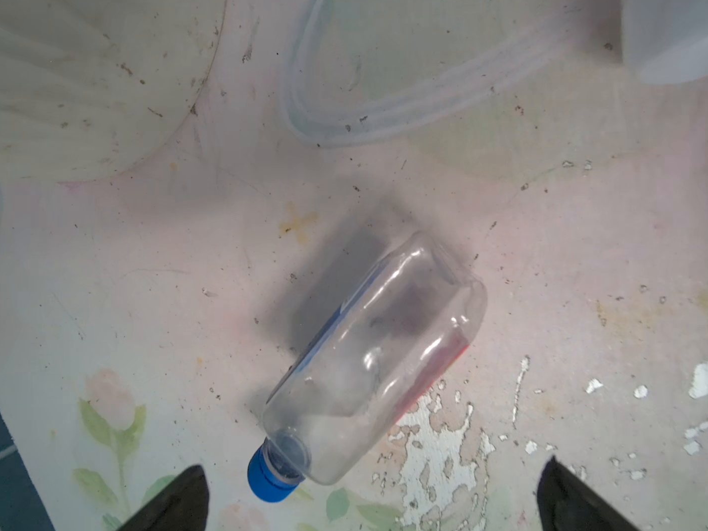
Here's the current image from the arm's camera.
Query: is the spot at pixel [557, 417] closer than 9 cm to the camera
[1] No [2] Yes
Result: 1
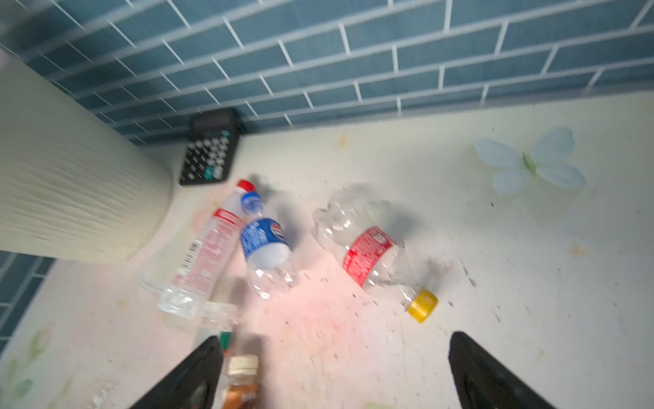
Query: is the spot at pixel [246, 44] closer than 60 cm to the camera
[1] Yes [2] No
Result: 1
